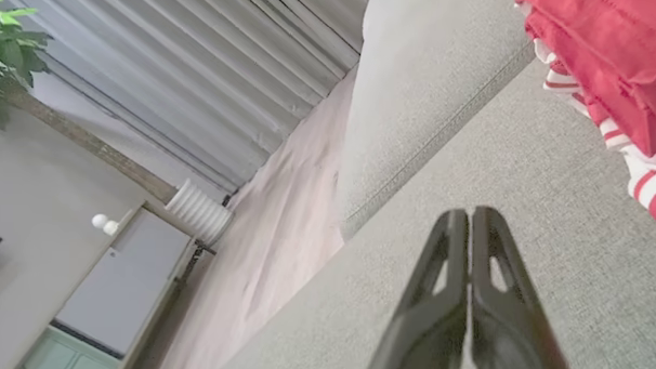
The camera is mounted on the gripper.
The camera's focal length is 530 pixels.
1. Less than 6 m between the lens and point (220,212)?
Yes
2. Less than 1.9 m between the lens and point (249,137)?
No
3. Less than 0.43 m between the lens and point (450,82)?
No
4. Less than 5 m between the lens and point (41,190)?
Yes
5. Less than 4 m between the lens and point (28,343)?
Yes
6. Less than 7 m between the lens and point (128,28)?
Yes
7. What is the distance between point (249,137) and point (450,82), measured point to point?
roughly 3.59 m
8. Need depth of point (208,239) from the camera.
Maybe 3.52 m.
